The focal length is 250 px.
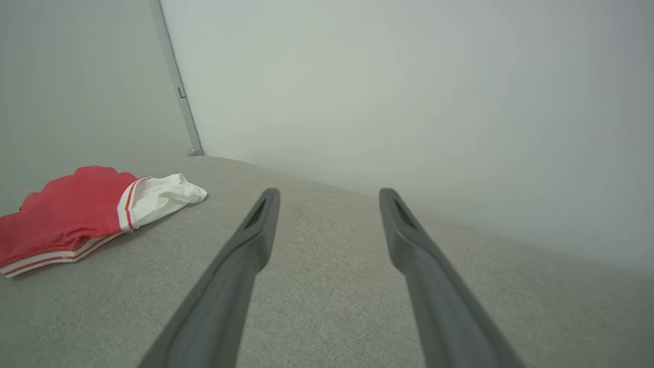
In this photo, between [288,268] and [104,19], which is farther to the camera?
[104,19]

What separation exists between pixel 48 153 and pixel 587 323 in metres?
1.039

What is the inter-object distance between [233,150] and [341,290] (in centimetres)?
72.0

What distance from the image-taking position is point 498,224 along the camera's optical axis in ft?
1.599

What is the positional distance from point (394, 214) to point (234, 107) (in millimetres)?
779

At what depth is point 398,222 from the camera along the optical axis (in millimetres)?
85

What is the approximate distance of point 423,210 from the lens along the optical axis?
562mm

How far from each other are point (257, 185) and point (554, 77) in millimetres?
510

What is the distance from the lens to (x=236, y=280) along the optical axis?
0.224 ft

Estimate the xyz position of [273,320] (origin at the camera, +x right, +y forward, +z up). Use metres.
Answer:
(-0.048, 0.227, -0.128)

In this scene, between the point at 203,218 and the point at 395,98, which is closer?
the point at 203,218

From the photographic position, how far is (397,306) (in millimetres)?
235

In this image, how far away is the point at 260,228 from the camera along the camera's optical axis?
8.3 cm

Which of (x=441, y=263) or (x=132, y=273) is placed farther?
(x=132, y=273)

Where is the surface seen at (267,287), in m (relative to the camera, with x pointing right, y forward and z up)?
(-0.060, 0.257, -0.111)

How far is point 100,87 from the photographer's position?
2.158 feet

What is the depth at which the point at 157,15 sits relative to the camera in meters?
0.730
